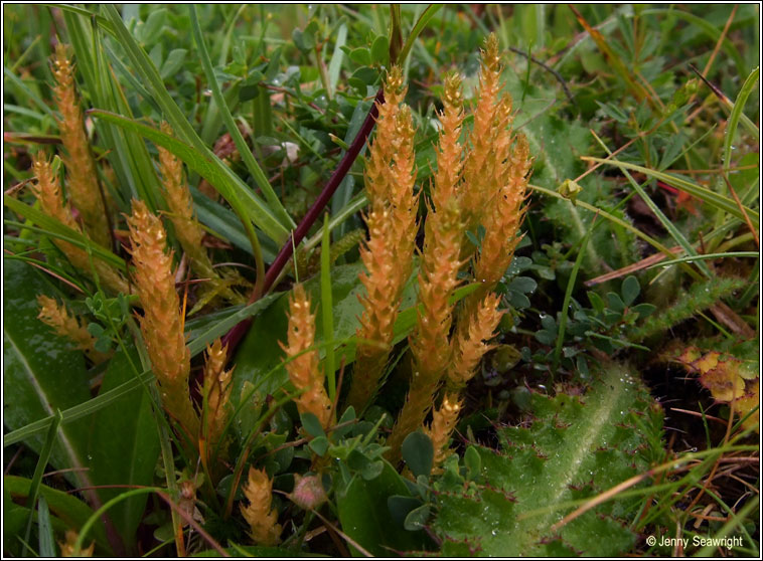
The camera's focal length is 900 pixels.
Depth-wise, the red plant stem at (307, 219) or the orange clubmoss cone at (436, 275): which comes first? Answer in JSON. Answer: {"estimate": "orange clubmoss cone"}
Now find how far the broad green leaf at (124, 444) is from the red plant stem at (307, 219). Answer in cm. Answer in JSON. Answer: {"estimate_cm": 5}
The broad green leaf at (124, 444) is how far from the camera (cm)? Answer in JSON. Answer: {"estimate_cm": 14}
